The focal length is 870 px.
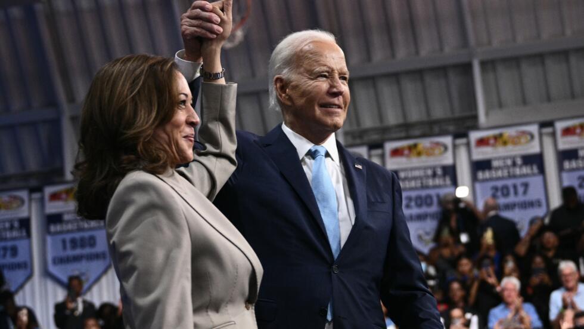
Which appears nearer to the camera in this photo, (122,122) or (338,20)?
(122,122)

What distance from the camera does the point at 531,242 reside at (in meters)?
9.97

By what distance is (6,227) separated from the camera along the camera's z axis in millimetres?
13367

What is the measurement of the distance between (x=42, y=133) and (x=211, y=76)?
40.9 ft

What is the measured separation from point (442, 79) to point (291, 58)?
10.6 metres

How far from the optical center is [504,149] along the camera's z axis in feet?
39.3

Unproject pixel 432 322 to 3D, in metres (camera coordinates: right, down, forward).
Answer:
(0.45, 0.50, 2.79)

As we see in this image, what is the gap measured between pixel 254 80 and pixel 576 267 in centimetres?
629

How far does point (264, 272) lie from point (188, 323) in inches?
33.1

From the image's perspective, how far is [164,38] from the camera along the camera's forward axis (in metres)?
13.8

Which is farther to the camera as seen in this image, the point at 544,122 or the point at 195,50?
the point at 544,122

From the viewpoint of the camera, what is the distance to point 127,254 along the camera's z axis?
1.86 m

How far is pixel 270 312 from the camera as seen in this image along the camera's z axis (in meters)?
2.63

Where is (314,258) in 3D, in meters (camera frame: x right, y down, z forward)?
(0.07, 0.29, 2.70)

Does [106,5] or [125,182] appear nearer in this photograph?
[125,182]

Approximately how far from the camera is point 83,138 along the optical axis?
2029mm

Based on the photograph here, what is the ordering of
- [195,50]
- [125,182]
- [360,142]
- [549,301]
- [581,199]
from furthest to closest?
[360,142] → [581,199] → [549,301] → [195,50] → [125,182]

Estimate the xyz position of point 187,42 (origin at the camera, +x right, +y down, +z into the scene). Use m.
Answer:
(-0.31, -0.36, 2.55)

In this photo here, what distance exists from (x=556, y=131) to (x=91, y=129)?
10576 mm

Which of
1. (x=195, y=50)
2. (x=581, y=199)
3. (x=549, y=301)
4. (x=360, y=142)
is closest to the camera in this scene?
(x=195, y=50)

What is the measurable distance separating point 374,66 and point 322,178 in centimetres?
1065

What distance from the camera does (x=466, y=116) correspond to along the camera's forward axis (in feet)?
43.3

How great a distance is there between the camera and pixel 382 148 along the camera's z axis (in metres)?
12.6
